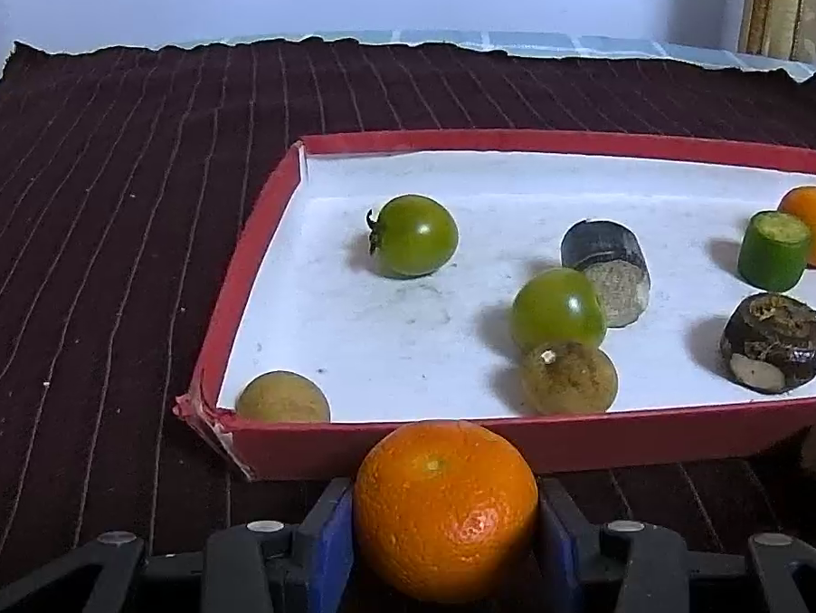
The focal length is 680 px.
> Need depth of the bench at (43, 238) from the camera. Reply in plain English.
The z-distance from the camera to the bench at (43, 238) is 31.8cm.
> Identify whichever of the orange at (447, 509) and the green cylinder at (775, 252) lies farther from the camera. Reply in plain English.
Between the orange at (447, 509) and the green cylinder at (775, 252), the greater distance from the camera belongs to the green cylinder.
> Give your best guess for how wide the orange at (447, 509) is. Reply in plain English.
The real-world width of the orange at (447, 509) is close to 3.7cm.
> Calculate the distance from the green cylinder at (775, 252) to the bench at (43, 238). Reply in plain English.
The green cylinder at (775, 252) and the bench at (43, 238) are 36.6cm apart.
